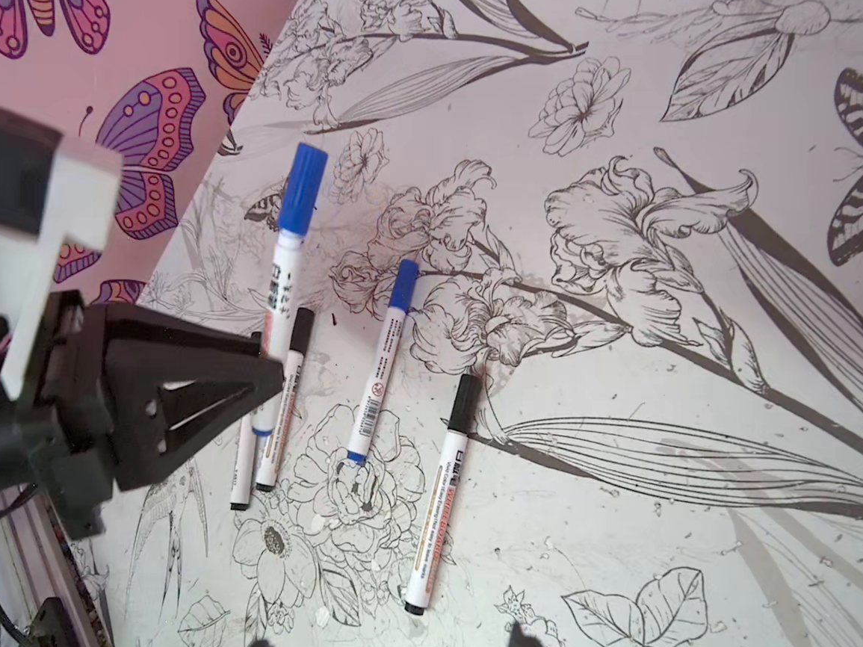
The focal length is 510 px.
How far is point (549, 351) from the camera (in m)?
0.301
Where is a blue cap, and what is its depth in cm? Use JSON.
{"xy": [309, 163], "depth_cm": 21.2}
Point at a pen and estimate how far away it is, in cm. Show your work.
Position in the image: (374, 391)
Edge pixels: (354, 461), (412, 260)
Span in the image = sqrt((412 - 354)**2 + (461 - 260)**2) = 209 px
Real span ~ 13.7 cm
Depth = focal length * real span / span in the image = 510 * 13.7 / 209 = 33.4 cm
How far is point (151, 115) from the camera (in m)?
0.552
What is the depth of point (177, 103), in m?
0.565
